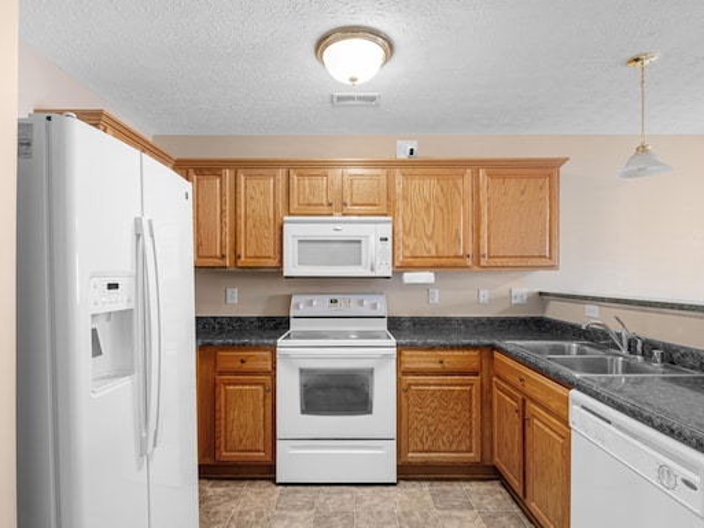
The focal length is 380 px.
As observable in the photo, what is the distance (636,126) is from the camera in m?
2.91

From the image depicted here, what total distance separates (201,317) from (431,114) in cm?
233

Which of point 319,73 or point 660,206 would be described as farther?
point 660,206

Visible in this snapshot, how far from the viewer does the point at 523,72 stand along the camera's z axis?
2142mm

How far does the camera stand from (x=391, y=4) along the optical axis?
1.61m

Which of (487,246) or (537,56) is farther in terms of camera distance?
(487,246)

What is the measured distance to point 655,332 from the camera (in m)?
1.86

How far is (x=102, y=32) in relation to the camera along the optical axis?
1.84 meters

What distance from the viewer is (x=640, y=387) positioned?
54.9 inches

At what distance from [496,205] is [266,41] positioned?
5.89 ft

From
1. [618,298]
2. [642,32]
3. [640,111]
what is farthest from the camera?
[640,111]

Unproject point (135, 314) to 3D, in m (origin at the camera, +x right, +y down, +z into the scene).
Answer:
(-0.73, 0.17, 1.32)

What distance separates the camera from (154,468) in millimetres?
1427

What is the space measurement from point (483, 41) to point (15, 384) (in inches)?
86.7

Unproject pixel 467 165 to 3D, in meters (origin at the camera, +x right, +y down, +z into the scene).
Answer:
(0.83, -0.71, 2.75)

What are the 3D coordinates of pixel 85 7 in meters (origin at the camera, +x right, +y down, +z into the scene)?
(-1.11, -1.07, 1.67)

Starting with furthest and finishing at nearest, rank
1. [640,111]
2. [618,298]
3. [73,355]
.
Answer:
1. [640,111]
2. [618,298]
3. [73,355]

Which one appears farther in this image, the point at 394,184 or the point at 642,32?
the point at 394,184

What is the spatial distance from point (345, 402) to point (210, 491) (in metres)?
1.00

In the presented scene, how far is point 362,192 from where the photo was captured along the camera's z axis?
277 cm

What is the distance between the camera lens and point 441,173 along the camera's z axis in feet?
9.06

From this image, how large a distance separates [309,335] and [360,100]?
5.30 feet

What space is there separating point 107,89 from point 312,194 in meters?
1.37
